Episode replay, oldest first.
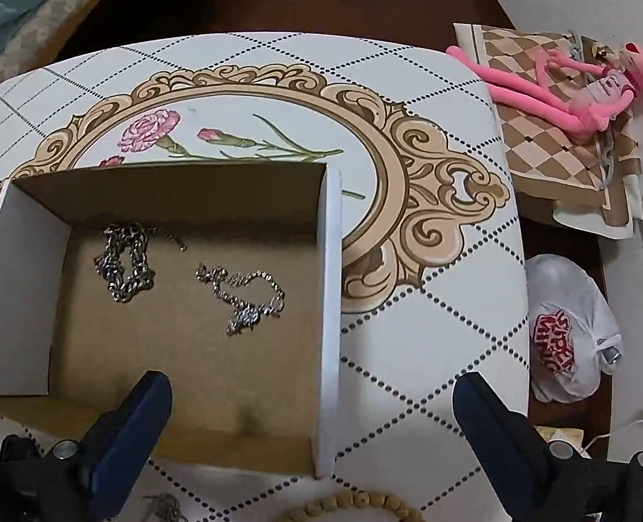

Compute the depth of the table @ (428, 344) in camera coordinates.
Roughly 0.187 m from the viewpoint.
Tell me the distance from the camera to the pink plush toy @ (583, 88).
Looks like 0.490 m.
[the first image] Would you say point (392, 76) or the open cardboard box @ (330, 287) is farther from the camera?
Point (392, 76), by depth.
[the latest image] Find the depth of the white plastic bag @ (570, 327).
Looks like 0.470 m.
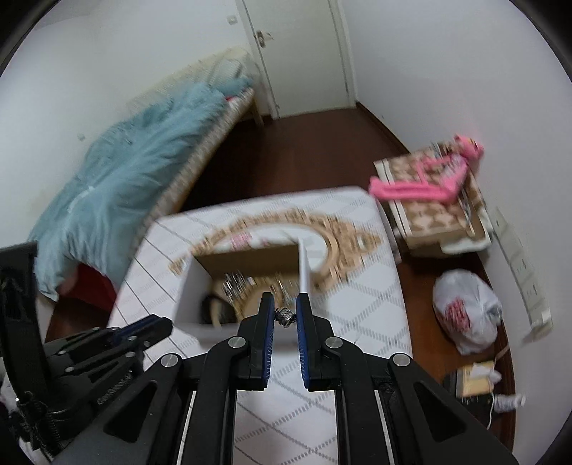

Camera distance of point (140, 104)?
I'd say 1.763 m.
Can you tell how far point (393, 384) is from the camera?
Somewhere near 0.055 m.
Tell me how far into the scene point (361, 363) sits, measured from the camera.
About 0.063 m.
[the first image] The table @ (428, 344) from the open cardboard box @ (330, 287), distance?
~0.095 m
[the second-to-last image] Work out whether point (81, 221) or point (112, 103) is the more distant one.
That's point (112, 103).
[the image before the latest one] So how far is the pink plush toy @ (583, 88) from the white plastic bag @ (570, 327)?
Roughly 0.465 m in a straight line.
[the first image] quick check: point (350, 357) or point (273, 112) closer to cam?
Looks like point (350, 357).
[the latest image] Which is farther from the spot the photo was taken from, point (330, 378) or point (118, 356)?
Point (118, 356), by depth.
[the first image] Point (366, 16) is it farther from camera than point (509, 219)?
yes
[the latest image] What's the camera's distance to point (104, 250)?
Roughly 0.402 m from the viewpoint.
